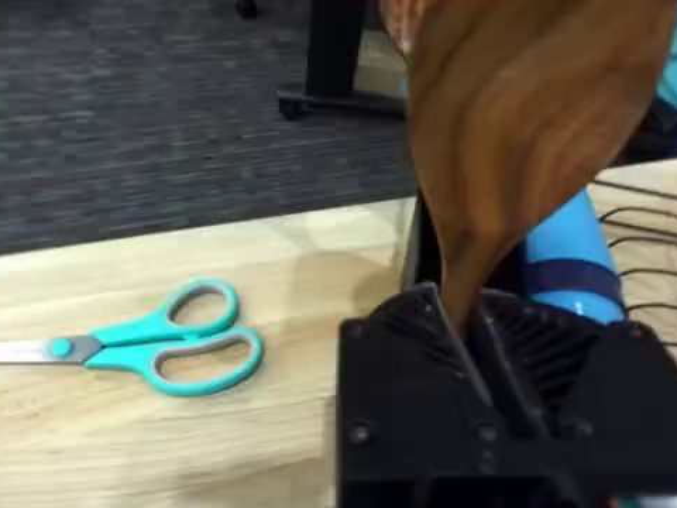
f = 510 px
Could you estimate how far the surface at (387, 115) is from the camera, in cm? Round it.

174 cm

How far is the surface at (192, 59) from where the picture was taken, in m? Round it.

1.80 m

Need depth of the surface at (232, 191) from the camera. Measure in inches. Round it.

61 in

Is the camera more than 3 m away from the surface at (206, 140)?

no

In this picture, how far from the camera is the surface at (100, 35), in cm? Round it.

181 cm

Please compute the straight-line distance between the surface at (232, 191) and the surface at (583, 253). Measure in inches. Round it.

52 in

